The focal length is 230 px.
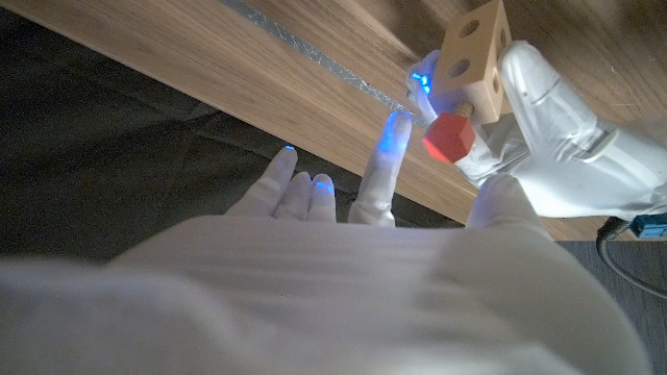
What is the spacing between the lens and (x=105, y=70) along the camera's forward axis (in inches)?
15.96

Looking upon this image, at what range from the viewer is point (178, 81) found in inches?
16.55

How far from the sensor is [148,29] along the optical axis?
1.068 ft

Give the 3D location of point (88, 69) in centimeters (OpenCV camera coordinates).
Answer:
(-42.7, -20.0, 39.7)

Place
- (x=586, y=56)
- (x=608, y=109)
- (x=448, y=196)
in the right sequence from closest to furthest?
(x=586, y=56), (x=608, y=109), (x=448, y=196)

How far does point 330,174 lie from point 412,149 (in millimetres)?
214

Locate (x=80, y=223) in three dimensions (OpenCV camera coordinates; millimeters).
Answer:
(-406, 41, 367)

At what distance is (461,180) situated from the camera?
1.699ft

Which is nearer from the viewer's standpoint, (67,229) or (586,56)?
(586,56)

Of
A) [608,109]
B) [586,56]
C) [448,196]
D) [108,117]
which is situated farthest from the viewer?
[448,196]

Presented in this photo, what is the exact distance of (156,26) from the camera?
317 mm

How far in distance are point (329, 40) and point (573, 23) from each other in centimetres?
23.2

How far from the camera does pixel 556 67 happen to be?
24.5cm

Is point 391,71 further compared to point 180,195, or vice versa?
point 180,195

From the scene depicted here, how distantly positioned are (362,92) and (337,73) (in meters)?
0.045

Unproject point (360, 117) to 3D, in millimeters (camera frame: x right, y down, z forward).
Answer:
(39, -123, 395)

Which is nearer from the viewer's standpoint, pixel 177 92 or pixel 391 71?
pixel 391 71

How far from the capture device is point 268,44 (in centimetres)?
30.2

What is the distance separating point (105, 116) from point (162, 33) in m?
0.191

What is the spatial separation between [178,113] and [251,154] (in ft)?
0.490

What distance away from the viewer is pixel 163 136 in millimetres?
436

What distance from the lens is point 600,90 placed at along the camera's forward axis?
25.5cm

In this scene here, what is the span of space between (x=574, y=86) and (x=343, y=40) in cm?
26.4
